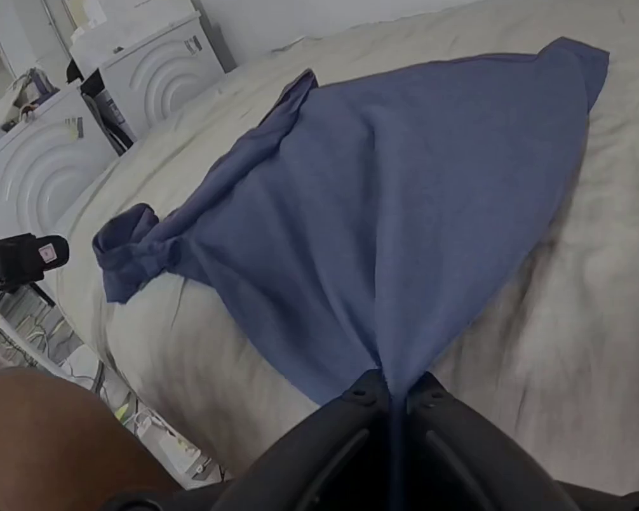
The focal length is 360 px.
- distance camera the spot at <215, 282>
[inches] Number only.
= 12.0
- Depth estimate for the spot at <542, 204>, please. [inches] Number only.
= 7.8
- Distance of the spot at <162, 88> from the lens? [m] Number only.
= 1.326
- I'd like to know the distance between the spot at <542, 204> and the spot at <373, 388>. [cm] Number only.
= 17.8
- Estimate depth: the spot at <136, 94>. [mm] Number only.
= 1244
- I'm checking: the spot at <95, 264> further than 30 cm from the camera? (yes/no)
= Yes.
